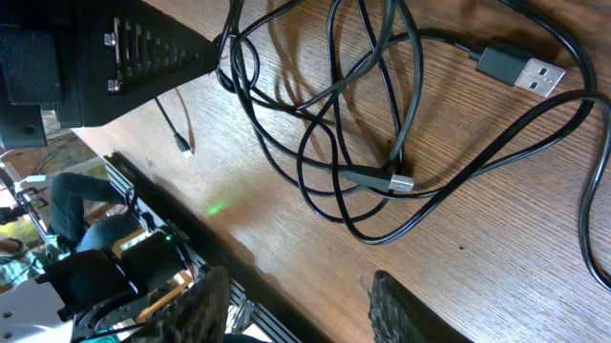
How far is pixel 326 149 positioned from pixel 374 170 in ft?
0.153

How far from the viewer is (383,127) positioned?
182 mm

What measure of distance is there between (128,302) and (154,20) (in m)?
0.309

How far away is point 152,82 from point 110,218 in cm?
175.3

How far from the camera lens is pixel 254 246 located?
0.343m

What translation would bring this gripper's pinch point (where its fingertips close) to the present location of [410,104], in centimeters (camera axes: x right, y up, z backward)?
(5.6, 6.9, -6.4)

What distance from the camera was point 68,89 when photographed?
0.426ft

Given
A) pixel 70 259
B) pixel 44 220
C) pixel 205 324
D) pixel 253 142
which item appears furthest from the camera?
pixel 44 220

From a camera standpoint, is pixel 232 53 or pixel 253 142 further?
pixel 253 142

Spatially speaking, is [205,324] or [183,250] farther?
[183,250]

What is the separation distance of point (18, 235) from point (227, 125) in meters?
2.171

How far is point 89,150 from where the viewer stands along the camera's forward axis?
2166mm

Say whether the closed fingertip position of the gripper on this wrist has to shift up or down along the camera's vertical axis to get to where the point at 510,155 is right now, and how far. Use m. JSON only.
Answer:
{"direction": "up", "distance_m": 0.042}

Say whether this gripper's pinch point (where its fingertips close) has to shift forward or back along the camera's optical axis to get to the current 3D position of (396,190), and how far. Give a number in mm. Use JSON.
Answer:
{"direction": "forward", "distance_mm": 87}

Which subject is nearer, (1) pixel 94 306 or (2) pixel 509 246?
(2) pixel 509 246

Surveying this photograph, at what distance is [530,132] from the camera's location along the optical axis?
138 mm

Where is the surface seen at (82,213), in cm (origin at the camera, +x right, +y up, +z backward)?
(-117.9, -23.1, -164.4)

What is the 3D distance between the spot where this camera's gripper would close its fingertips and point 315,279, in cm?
21.2

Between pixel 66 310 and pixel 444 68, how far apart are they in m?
0.373

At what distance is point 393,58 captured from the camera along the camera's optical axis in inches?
6.36

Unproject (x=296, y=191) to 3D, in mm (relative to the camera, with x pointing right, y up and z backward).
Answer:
(-5, -17, -257)

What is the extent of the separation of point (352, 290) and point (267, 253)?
0.104m

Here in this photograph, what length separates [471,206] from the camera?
0.169 meters

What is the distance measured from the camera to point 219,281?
0.083 m

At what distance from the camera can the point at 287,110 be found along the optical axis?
22.2 centimetres

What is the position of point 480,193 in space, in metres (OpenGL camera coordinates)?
(0.094, -0.012, -0.163)

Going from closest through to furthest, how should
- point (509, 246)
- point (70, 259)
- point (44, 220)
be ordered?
point (509, 246)
point (70, 259)
point (44, 220)
